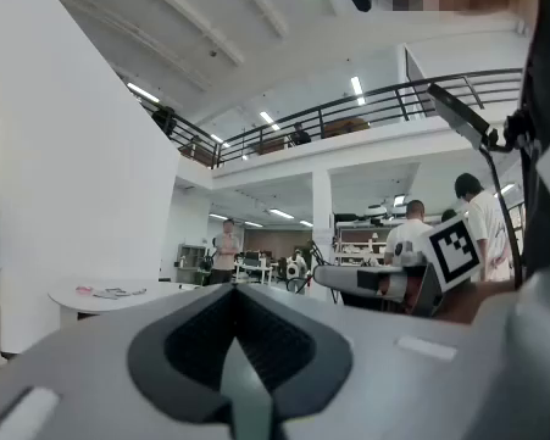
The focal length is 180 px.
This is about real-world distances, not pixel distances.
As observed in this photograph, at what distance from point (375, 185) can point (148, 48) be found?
21.810ft

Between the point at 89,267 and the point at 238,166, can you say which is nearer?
the point at 89,267

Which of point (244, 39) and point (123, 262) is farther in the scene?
point (244, 39)

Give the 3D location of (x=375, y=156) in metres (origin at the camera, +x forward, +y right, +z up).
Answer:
(2.395, 1.409, 0.835)

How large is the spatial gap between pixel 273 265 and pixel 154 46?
7543mm

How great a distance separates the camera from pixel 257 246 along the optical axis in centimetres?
640.1

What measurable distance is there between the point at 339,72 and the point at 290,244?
17.840 ft

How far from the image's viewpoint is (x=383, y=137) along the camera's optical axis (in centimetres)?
229.0

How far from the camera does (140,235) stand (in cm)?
129.7

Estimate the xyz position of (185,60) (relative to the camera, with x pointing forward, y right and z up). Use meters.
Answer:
(3.711, -2.360, 4.606)

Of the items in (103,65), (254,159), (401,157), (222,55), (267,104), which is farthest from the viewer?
(267,104)

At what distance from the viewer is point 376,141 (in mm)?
2382

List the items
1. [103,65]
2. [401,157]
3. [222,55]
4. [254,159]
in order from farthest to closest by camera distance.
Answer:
[222,55] > [254,159] > [401,157] > [103,65]

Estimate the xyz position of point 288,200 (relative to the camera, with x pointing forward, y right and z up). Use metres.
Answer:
(5.060, 0.373, 0.527)

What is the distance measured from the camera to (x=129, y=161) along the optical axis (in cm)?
118.5

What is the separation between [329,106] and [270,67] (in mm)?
2257

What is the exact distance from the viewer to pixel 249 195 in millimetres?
4868

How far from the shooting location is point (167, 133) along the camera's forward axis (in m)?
3.020

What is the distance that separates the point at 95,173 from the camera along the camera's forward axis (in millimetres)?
946

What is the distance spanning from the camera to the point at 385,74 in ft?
13.756

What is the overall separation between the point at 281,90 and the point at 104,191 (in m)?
5.917

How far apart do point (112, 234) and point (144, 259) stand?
0.351m
